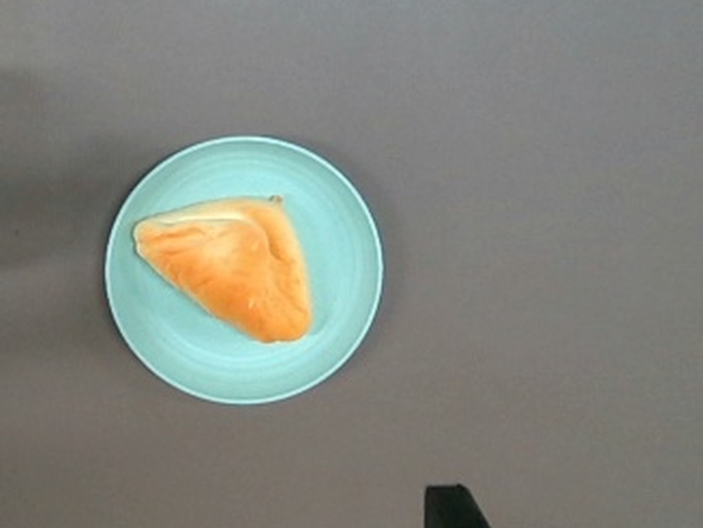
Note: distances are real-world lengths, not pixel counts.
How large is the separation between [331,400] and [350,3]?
0.299 metres

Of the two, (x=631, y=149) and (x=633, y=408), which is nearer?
(x=631, y=149)

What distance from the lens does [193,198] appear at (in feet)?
1.938

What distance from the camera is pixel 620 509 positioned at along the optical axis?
715mm

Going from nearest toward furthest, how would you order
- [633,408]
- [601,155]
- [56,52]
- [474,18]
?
[56,52], [474,18], [601,155], [633,408]

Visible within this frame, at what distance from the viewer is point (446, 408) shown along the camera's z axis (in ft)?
2.196

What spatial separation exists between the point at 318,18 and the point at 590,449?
40.1 centimetres

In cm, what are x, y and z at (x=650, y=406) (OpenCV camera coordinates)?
(23.2, 11.0, 69.6)

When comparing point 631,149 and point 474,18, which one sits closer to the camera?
point 474,18

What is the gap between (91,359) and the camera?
2.020ft

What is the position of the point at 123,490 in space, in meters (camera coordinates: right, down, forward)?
(-0.180, 0.178, 0.646)

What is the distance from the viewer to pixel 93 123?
57.2 centimetres

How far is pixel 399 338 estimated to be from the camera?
2.129 ft

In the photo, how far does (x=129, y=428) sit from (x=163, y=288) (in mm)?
118

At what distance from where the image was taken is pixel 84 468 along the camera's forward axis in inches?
25.06

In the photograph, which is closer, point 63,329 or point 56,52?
point 56,52

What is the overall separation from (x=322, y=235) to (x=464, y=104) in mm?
140

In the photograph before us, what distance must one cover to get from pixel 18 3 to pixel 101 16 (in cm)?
5.9

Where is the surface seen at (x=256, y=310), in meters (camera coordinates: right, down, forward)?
(-0.069, 0.032, 0.590)

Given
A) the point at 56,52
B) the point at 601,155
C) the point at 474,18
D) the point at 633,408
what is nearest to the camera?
the point at 56,52

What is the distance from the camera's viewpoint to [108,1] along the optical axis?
21.75 inches

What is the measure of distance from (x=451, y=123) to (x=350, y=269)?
0.130 metres

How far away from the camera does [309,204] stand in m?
0.604
